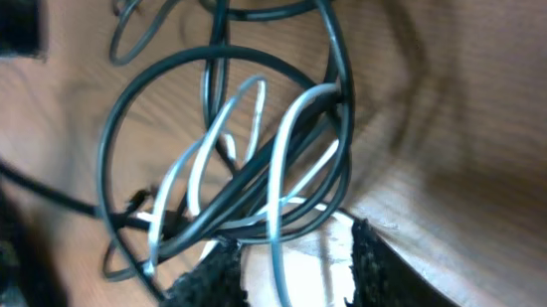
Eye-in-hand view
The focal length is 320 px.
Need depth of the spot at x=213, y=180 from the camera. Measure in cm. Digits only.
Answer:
21.9
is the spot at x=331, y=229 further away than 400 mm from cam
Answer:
no
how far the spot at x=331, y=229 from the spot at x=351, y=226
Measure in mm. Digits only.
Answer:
12
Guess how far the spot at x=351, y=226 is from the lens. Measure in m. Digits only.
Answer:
0.158
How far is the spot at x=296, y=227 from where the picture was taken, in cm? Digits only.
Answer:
17.5
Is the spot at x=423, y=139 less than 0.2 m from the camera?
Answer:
yes
